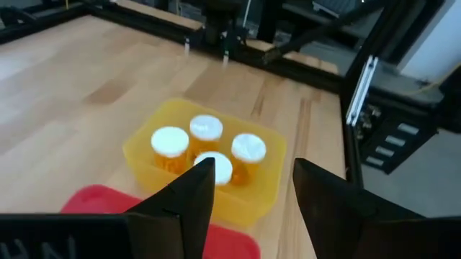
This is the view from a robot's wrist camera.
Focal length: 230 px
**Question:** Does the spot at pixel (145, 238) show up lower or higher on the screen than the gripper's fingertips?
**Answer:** Lower.

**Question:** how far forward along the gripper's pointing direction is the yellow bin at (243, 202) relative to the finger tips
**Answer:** 11.2 cm.

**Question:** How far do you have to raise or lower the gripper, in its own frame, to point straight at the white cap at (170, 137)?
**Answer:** Down by 5.0 cm.

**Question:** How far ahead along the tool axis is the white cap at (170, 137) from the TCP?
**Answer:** 17.7 cm.

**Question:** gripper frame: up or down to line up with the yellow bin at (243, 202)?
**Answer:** Down.

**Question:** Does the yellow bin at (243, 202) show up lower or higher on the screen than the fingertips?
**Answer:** Lower.

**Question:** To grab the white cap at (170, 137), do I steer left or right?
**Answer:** Left.

